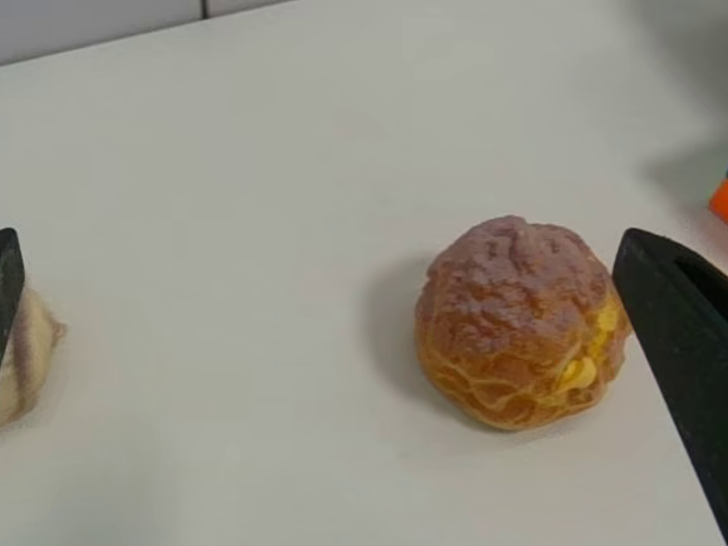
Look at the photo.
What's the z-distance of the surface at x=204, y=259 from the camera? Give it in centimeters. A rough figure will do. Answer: 35 cm
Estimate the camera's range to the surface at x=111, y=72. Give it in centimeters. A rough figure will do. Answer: 42 cm
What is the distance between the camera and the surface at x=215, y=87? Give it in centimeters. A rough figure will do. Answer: 42 cm
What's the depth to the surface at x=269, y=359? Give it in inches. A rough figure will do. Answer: 13 in
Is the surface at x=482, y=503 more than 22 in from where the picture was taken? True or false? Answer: false
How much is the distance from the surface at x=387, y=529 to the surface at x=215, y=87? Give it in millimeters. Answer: 239 mm
